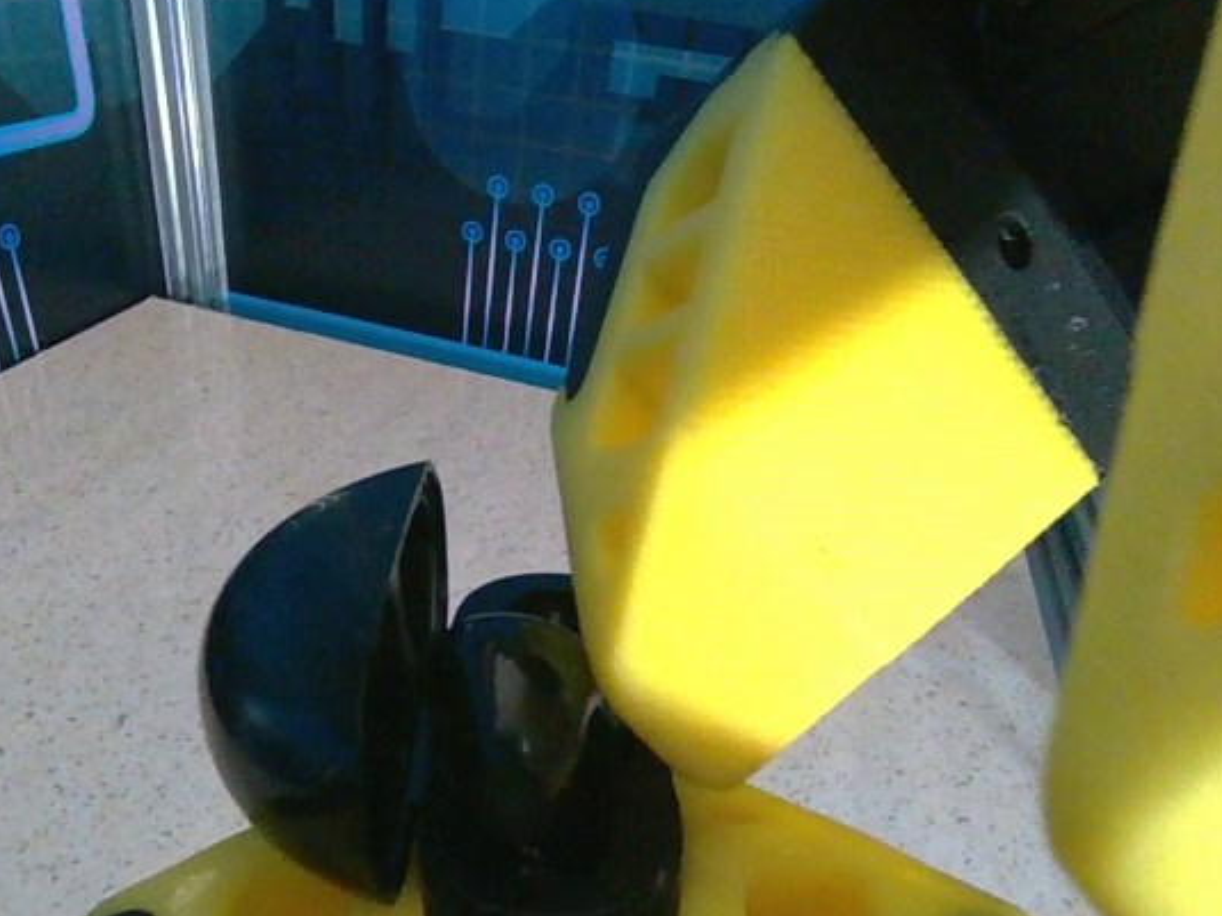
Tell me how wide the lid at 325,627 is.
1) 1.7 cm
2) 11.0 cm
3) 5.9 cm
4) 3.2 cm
1
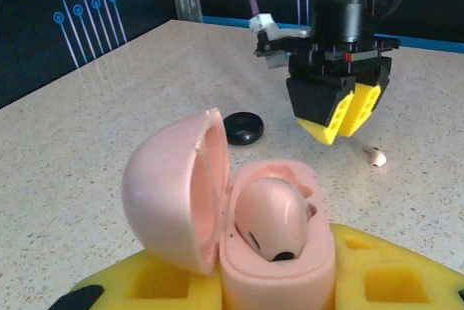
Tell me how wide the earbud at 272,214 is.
1.3 cm
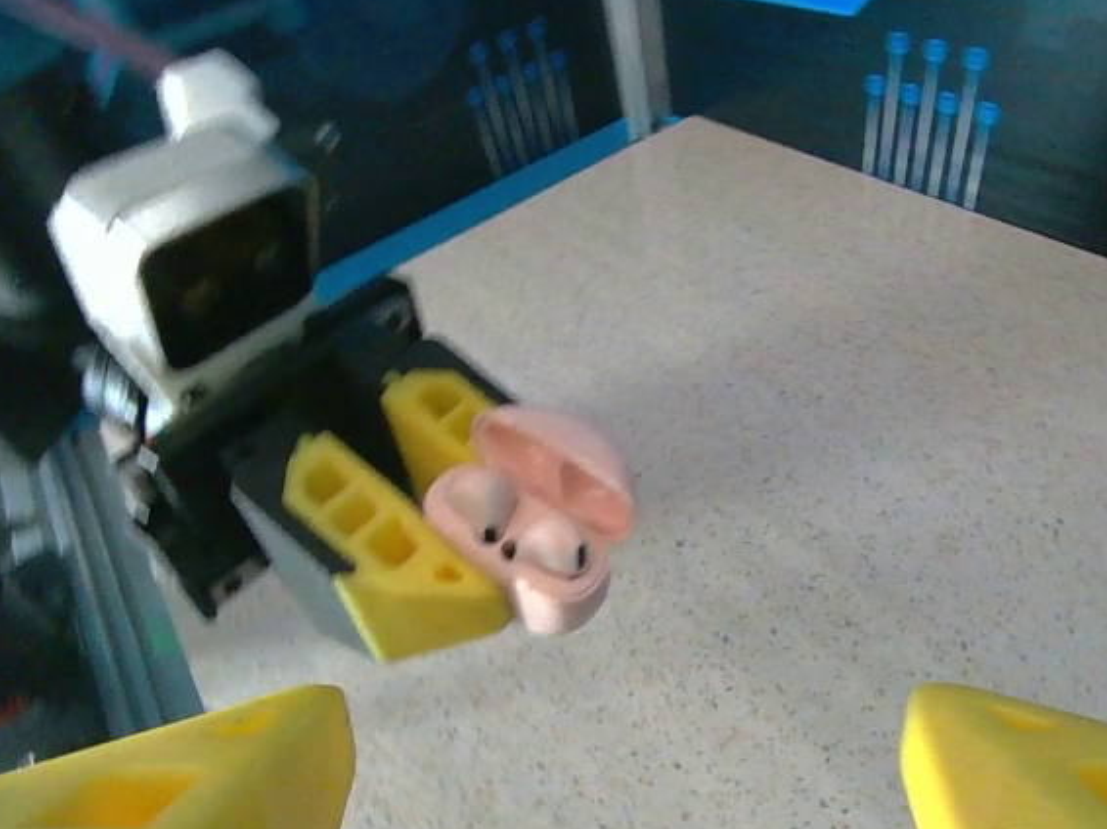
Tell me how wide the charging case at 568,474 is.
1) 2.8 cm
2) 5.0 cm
2
